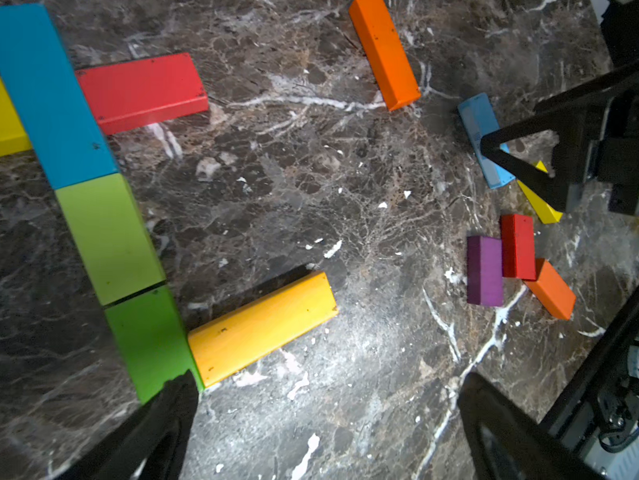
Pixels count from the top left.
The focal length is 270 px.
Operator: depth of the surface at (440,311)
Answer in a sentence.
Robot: The camera depth at the surface at (440,311) is 23.9 centimeters.
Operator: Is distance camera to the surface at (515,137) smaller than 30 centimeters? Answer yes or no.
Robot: yes
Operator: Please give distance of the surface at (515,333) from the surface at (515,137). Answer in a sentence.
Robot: The real-world distance between the surface at (515,333) and the surface at (515,137) is approximately 18.4 centimeters.
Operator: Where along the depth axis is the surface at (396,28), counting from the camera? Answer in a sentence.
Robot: From the look of it, the surface at (396,28) is 24.7 centimeters from the camera.
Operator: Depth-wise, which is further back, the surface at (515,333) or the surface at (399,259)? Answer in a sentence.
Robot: Between the surface at (399,259) and the surface at (515,333), the one that lies farther from the camera is the surface at (515,333).
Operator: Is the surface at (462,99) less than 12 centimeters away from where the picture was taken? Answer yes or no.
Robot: no
